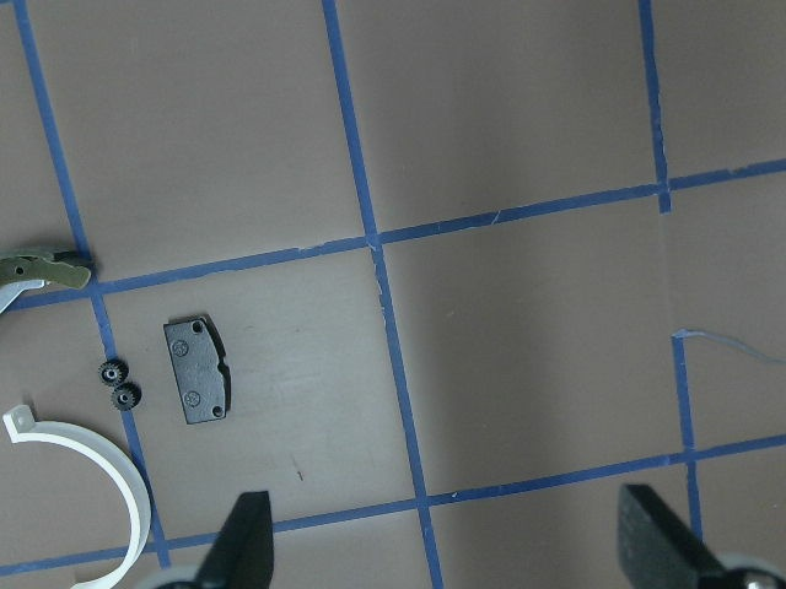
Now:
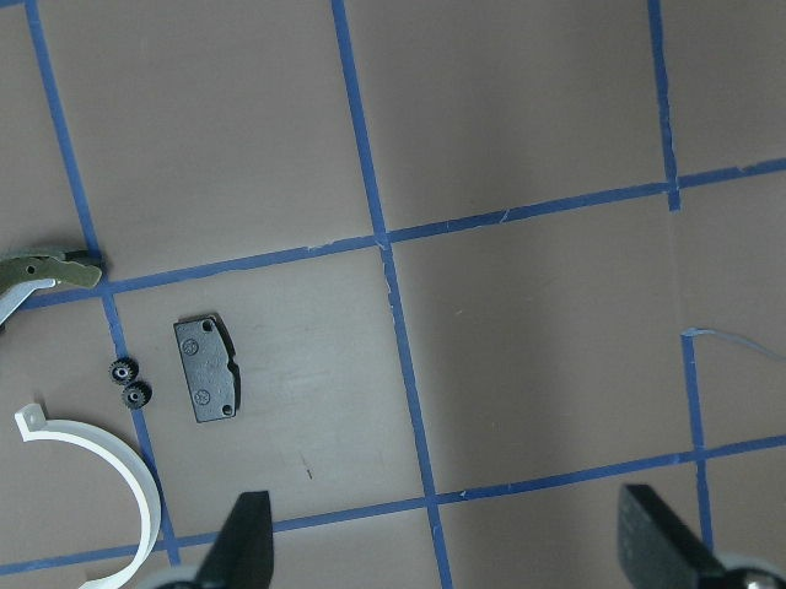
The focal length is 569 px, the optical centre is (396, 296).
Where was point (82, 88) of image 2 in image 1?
[72, 88]
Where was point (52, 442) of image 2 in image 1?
[41, 443]
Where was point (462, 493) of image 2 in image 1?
[453, 495]
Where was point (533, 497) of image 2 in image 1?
[524, 499]
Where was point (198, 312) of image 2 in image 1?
[188, 313]
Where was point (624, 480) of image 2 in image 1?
[621, 480]
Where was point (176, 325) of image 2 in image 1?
[166, 326]
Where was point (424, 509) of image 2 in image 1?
[415, 511]
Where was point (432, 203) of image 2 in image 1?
[424, 204]
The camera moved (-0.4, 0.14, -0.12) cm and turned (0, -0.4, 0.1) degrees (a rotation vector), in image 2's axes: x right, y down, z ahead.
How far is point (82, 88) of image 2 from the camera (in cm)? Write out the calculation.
Same point in image 1: (72, 88)
Lens distortion: small
Corrected for the turn = (72, 88) rotated by (0, 0.4, -0.1) degrees = (77, 89)
Parallax in x = 77 − 82 = -5 px, too small to triangulate
Depth by eye ≈ 45.9 cm
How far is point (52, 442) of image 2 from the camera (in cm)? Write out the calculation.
Same point in image 1: (41, 443)
Lens distortion: small
Corrected for the turn = (41, 443) rotated by (0, 0.4, -0.1) degrees = (47, 443)
Parallax in x = 47 − 52 = -5 px, too small to triangulate
Depth by eye ≈ 50.5 cm
